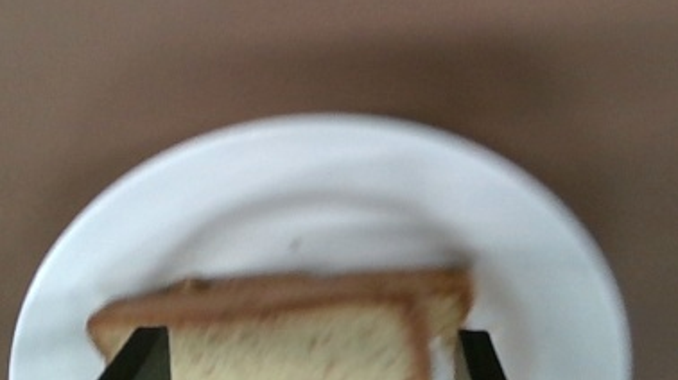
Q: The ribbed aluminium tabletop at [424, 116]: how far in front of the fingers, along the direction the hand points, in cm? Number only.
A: Can't see any ribbed aluminium tabletop.
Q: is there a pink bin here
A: No.
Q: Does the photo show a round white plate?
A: Yes.
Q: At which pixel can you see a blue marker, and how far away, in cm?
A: No blue marker in this image.
